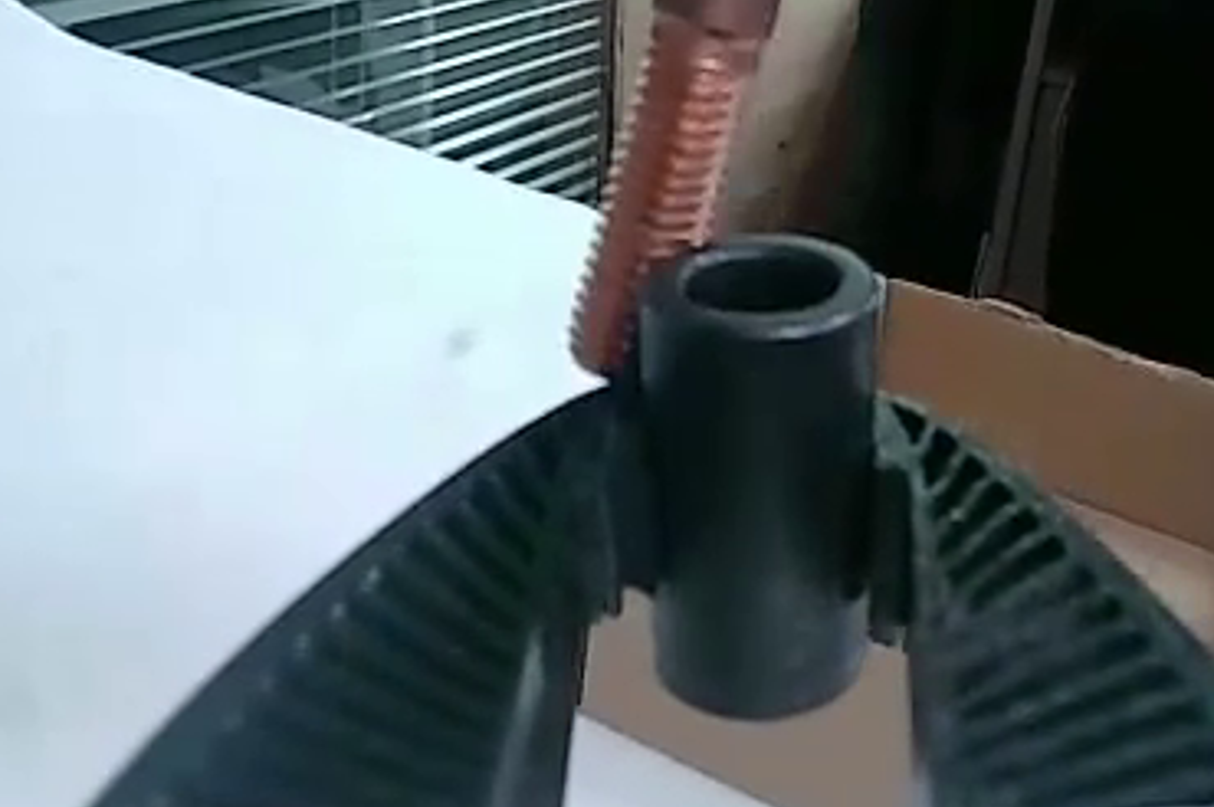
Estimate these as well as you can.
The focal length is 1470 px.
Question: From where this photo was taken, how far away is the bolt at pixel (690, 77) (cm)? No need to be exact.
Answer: 13

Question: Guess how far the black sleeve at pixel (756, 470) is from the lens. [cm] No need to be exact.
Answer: 13

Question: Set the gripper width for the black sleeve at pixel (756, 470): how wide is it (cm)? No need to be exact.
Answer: 2

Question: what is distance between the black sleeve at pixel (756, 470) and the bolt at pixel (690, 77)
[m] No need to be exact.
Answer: 0.04

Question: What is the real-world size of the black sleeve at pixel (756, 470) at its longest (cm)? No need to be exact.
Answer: 5

